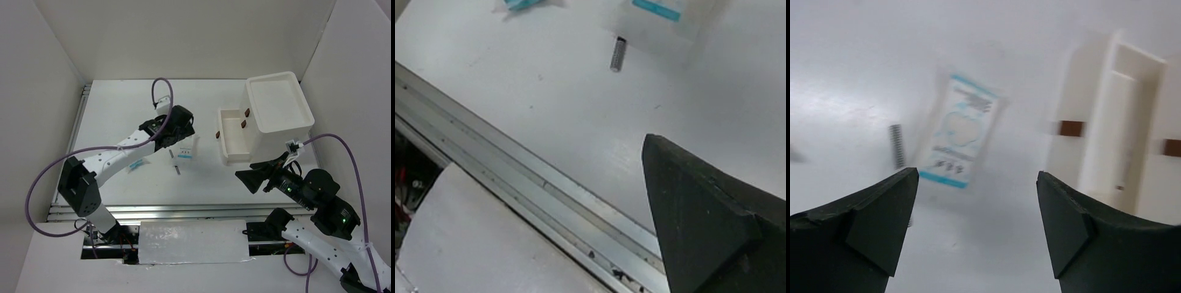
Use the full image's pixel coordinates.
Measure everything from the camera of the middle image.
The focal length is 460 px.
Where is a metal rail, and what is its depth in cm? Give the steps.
Position in the image: (529, 177)
Edges: (522, 216), (558, 170)
Size in the image = √((558 − 522)² + (216 − 170)²) = 58 px
Real size ≈ 6.6 cm
Depth = focal length × real size / size in the image = 460 × 6.6 / 58 = 52.3 cm
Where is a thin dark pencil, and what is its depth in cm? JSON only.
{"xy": [619, 54], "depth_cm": 52.1}
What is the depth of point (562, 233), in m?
0.475
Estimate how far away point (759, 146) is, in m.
0.396
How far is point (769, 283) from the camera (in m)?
0.072
